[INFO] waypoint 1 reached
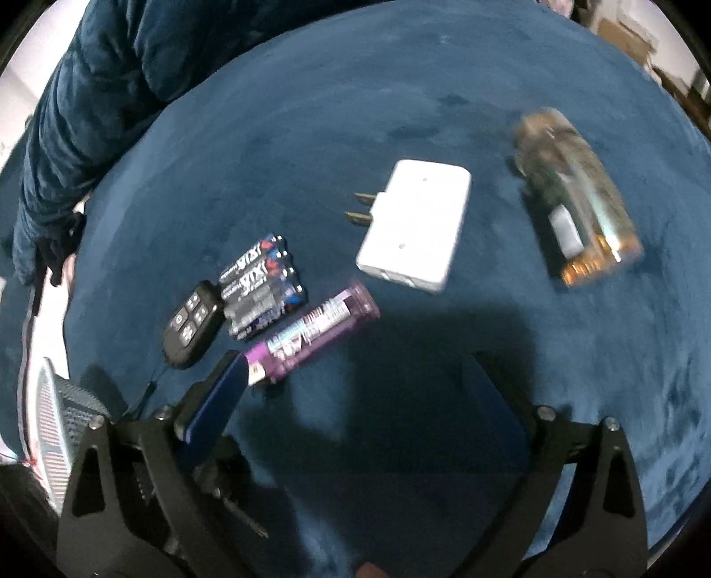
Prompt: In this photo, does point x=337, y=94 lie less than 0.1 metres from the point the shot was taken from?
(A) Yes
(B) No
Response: B

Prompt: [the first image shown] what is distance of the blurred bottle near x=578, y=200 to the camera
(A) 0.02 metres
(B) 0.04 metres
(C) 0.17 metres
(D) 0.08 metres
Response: D

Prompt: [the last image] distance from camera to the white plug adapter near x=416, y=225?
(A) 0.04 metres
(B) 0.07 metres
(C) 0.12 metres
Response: C

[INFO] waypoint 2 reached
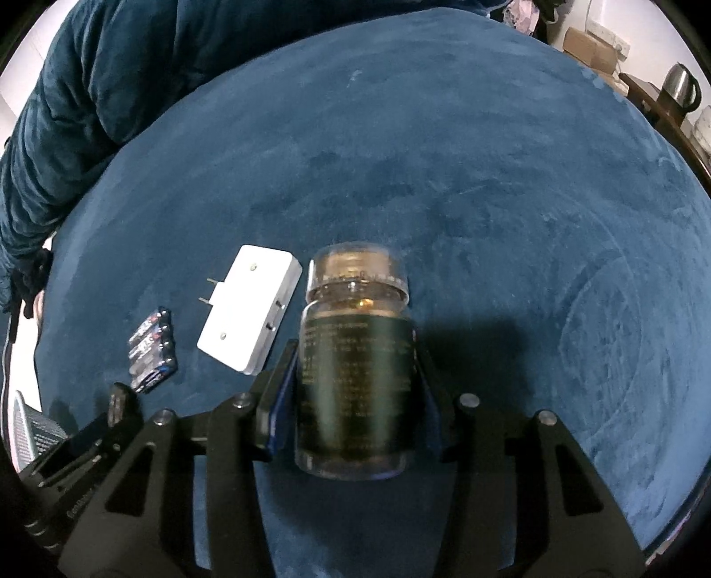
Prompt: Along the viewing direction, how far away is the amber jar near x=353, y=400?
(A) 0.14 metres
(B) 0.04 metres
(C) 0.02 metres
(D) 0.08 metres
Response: D

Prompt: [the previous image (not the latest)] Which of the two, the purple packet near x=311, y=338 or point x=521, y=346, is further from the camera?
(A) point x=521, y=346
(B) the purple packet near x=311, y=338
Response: B

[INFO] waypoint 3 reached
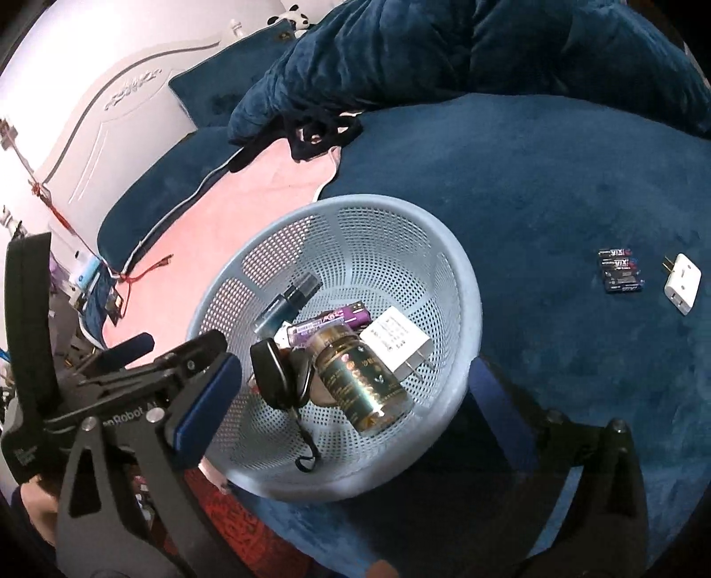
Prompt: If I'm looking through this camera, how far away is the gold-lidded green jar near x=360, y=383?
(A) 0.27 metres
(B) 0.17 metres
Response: B

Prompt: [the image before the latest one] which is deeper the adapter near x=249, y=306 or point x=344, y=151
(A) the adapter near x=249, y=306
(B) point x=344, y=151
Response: B

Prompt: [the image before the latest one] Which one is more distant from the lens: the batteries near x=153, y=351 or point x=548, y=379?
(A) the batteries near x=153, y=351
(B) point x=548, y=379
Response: A

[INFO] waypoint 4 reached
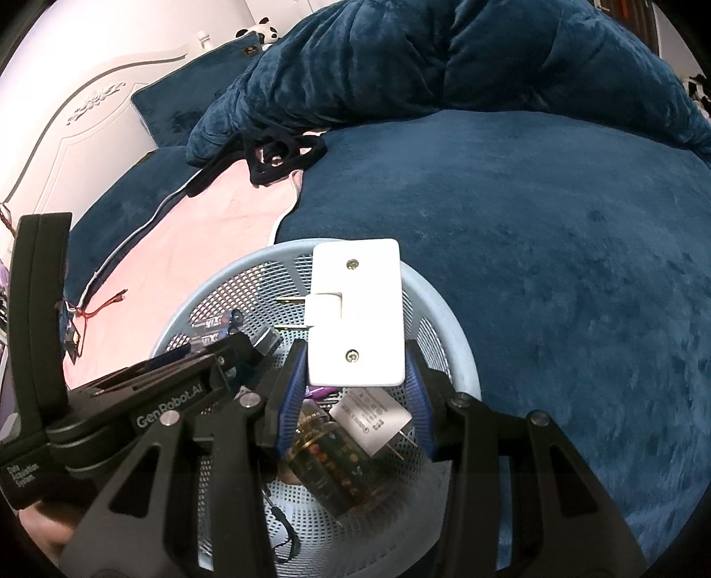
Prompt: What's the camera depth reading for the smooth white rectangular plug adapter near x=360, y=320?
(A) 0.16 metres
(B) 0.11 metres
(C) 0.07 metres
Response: B

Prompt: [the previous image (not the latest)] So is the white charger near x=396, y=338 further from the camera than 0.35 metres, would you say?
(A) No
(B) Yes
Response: A

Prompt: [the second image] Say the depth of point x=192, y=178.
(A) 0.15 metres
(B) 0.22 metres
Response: B

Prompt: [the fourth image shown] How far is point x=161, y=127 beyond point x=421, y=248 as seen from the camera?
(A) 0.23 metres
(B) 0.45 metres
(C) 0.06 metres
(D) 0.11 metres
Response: B

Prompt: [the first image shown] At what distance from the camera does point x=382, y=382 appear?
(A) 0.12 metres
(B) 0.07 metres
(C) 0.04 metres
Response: A

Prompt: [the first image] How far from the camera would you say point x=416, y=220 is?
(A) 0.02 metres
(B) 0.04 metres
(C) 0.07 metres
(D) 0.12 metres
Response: D

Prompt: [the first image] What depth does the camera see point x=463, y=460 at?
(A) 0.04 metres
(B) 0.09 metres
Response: B

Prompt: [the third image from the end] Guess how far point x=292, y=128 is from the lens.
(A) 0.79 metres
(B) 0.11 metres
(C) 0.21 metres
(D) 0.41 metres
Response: C

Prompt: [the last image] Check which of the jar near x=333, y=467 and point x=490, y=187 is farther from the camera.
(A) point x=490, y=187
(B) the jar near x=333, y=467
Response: A

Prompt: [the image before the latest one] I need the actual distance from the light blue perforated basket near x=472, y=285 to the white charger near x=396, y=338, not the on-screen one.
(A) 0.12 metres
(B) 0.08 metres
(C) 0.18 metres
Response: B

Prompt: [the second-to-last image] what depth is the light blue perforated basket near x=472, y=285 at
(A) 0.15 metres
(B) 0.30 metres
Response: A

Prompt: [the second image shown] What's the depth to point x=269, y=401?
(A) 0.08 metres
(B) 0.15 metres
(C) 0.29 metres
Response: A

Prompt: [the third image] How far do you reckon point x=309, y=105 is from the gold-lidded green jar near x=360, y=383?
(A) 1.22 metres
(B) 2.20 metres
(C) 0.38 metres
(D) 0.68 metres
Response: D

